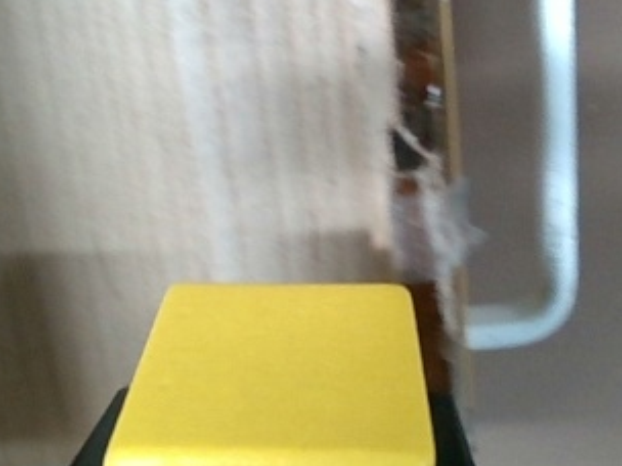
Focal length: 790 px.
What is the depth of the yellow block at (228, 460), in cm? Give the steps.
Physical size ≈ 4.8 cm
Edges: (105, 460), (432, 460)
Size in pixels = 432 − 105 = 327 px
Depth = focal length × physical size ÷ size in pixels = 790 × 4.8 ÷ 327 = 11.6 cm
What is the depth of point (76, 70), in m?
0.23
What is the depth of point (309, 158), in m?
0.23
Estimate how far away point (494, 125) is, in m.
0.36
